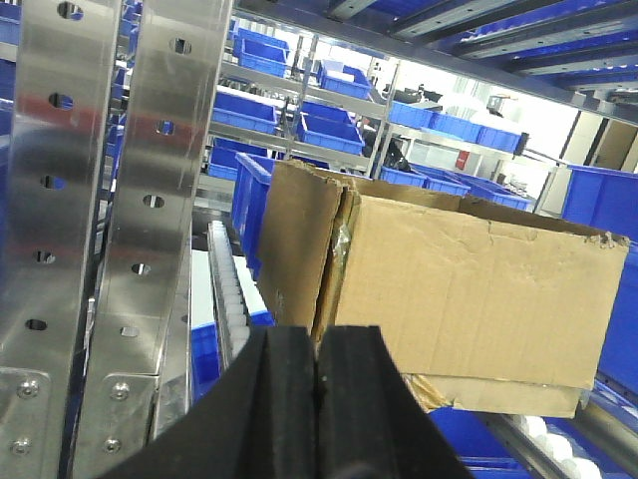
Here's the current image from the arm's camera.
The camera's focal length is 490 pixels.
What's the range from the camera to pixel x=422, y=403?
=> 18.4 inches
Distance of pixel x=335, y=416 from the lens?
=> 3.2 inches
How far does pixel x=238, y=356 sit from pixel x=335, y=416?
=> 1.1 inches
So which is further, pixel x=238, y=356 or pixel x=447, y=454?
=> Pixel x=238, y=356
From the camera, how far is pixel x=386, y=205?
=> 16.4 inches
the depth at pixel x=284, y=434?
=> 3.1 inches
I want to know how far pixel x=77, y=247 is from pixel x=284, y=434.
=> 10.1 inches
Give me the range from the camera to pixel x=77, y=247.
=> 11.7 inches
